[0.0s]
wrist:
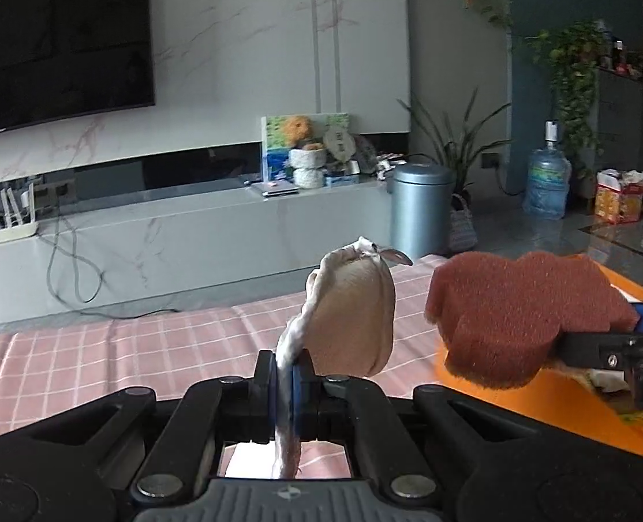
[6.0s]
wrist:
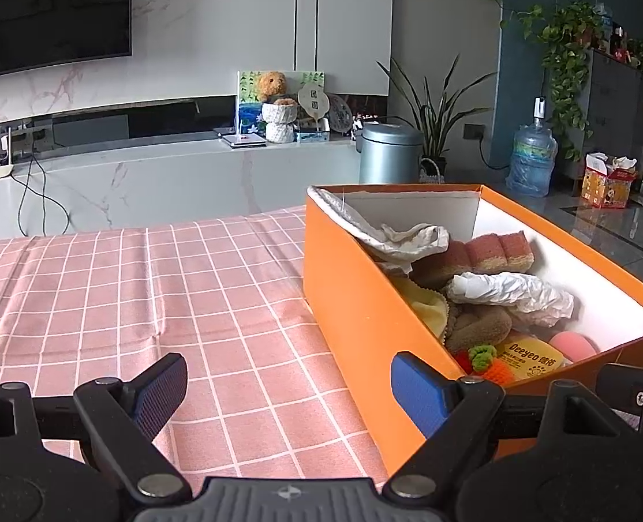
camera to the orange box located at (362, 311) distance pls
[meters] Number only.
0.29
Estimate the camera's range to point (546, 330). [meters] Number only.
0.38
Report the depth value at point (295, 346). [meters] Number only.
0.35
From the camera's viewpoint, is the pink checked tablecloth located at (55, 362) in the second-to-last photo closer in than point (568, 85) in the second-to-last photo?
yep
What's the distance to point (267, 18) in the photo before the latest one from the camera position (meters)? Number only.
1.53
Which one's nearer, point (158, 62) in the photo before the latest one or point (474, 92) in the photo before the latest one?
point (158, 62) in the photo before the latest one
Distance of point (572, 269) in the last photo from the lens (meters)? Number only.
0.37
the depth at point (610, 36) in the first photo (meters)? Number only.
2.33
